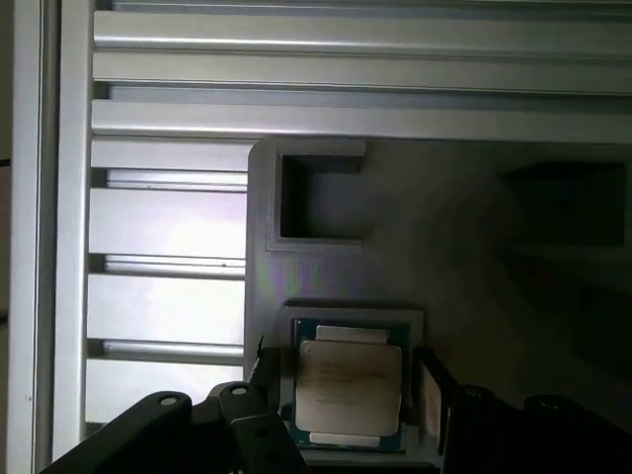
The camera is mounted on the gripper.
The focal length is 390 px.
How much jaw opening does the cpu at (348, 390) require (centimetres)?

4.8 centimetres

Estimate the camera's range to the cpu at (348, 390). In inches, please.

6.3 inches

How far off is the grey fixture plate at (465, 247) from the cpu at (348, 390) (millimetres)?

78 millimetres

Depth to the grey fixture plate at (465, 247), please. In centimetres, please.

16.8 centimetres

